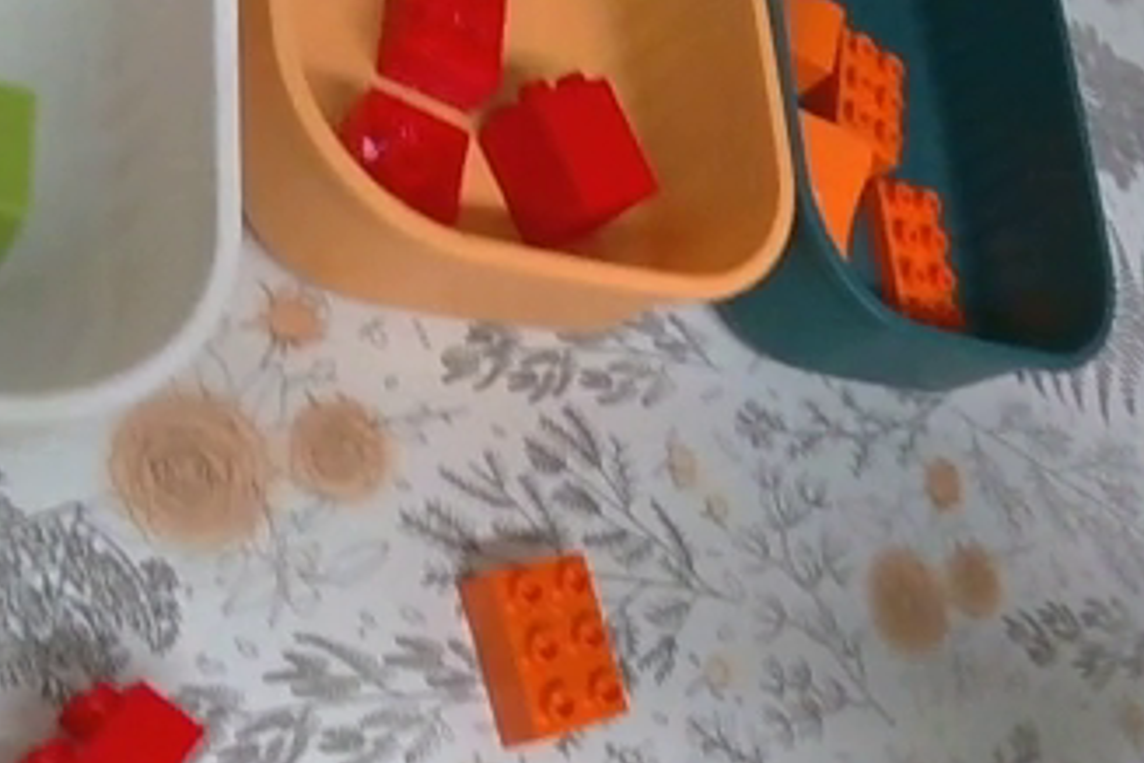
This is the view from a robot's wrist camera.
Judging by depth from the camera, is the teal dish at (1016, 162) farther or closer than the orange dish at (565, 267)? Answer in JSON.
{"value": "farther"}

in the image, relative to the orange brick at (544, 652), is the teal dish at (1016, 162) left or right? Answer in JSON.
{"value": "right"}

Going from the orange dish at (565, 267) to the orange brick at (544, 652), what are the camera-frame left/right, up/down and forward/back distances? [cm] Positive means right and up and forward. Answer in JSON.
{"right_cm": -0.7, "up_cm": -9.9, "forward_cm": 2.4}

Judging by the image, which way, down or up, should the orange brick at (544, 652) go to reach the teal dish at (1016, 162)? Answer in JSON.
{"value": "up"}

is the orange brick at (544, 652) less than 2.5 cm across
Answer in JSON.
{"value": false}

